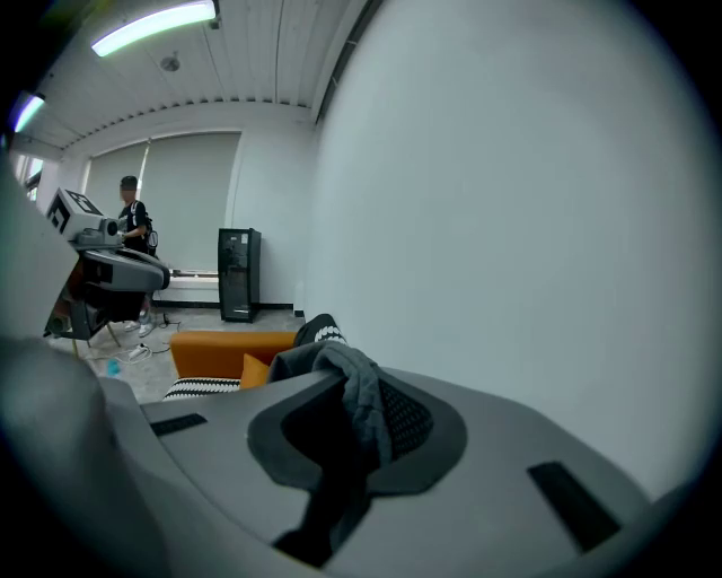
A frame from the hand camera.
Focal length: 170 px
- What is the depth value of the spot at pixel x=490, y=248?
(A) 25 centimetres
(B) 16 centimetres
- (B)
- From where the camera sits, does the spot at pixel x=421, y=254 lie nearer than the spot at pixel x=502, y=346?
(A) Yes
(B) No
- (B)
- The spot at pixel x=390, y=300 and the spot at pixel x=416, y=186: distance?
(A) 3 centimetres
(B) 11 centimetres
(C) 22 centimetres
(D) 5 centimetres
- (C)
- Estimate the camera's range to the spot at pixel x=288, y=228.
(A) 203 centimetres
(B) 126 centimetres
(C) 78 centimetres
- (A)
- From where this photo was taken, how far away is the spot at pixel x=416, y=186?
(A) 46 centimetres
(B) 27 centimetres
(C) 136 centimetres
(D) 79 centimetres
- (B)
- The spot at pixel x=390, y=300 is less than 60 centimetres from camera, true?
(A) No
(B) Yes
- (B)
- From this vantage point, how far off is the spot at pixel x=257, y=291?
(A) 89 centimetres
(B) 429 centimetres
(C) 195 centimetres
(D) 40 centimetres
- (C)
